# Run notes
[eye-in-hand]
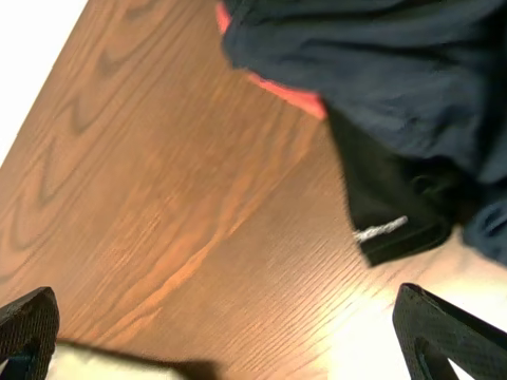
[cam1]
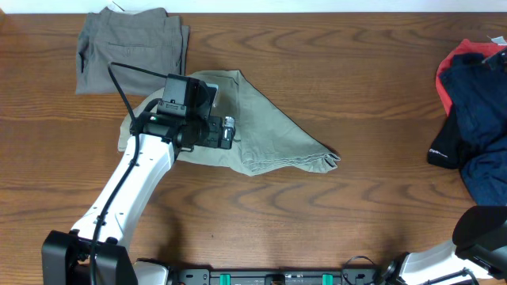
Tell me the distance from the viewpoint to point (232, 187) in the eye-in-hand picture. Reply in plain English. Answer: From where the picture was taken, point (232, 187) in the eye-in-hand picture is about 39.1 cm away.
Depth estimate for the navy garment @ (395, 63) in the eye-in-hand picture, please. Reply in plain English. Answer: The camera is separated from the navy garment @ (395, 63) in the eye-in-hand picture by 28.0 cm.
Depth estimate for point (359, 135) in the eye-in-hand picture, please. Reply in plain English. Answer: Along the camera's viewing axis, point (359, 135) in the eye-in-hand picture is 32.9 cm out.
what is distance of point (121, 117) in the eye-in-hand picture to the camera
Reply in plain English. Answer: Along the camera's viewing axis, point (121, 117) in the eye-in-hand picture is 43.0 cm out.
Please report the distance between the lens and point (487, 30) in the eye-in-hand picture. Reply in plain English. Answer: In camera coordinates, point (487, 30) in the eye-in-hand picture has a depth of 27.4 cm.
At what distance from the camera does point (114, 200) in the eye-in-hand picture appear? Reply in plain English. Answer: Point (114, 200) in the eye-in-hand picture has a depth from the camera of 44.9 cm.
